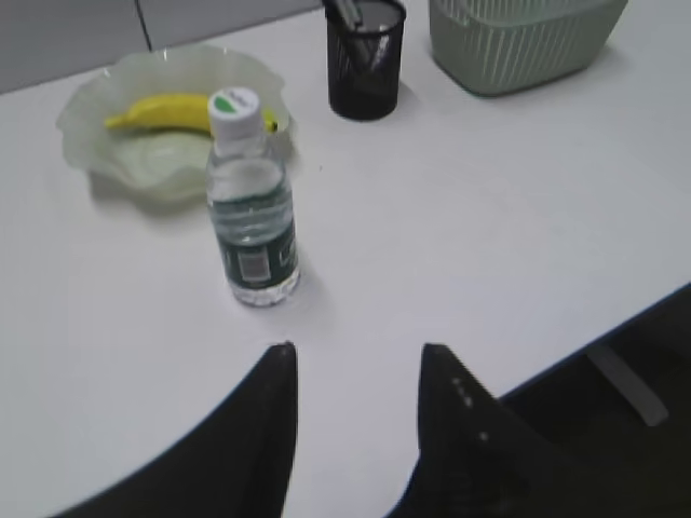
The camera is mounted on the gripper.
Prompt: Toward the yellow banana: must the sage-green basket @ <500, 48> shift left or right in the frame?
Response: left

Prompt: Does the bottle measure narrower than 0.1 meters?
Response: yep

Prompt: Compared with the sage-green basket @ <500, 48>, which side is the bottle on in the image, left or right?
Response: left

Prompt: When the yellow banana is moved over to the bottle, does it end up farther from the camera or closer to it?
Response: closer

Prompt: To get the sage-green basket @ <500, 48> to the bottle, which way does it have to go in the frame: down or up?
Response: down

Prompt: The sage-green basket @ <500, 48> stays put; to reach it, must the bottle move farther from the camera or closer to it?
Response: farther

